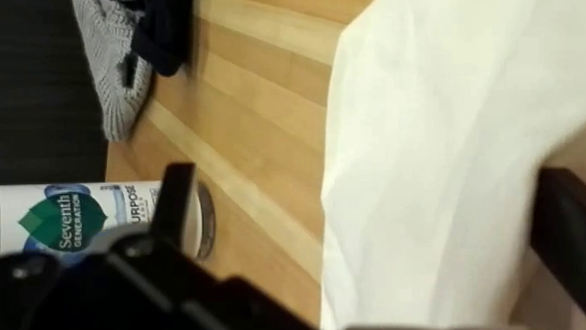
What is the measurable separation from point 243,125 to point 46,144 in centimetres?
65.7

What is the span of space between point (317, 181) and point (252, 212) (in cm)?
9.5

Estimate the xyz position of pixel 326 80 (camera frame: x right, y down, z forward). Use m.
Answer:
(0.021, -0.052, 0.373)

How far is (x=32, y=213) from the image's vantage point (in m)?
0.444

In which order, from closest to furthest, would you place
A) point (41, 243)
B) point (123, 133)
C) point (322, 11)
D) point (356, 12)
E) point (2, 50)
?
point (356, 12), point (322, 11), point (41, 243), point (123, 133), point (2, 50)

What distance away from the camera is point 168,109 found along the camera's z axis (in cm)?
62.0

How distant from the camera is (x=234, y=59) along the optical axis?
48.6 cm

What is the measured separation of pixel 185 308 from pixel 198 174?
47.4cm

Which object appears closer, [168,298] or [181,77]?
[168,298]

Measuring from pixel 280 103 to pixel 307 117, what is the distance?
3.8 centimetres

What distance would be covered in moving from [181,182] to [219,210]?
1.263 feet

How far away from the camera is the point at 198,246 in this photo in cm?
51.8

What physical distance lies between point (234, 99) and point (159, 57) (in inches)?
3.68

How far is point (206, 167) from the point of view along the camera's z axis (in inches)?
21.27

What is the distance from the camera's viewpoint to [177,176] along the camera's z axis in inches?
5.62

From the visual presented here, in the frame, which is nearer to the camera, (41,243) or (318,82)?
(318,82)

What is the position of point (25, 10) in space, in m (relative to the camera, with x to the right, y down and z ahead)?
(-0.434, -0.250, 0.947)

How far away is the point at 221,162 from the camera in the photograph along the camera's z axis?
1.679ft

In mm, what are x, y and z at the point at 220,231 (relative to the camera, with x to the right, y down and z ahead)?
(-63, 57, 520)

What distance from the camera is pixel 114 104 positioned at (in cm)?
67.6

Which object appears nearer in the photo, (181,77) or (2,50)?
(181,77)

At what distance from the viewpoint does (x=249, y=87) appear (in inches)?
18.28

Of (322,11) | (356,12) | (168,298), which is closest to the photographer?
(168,298)
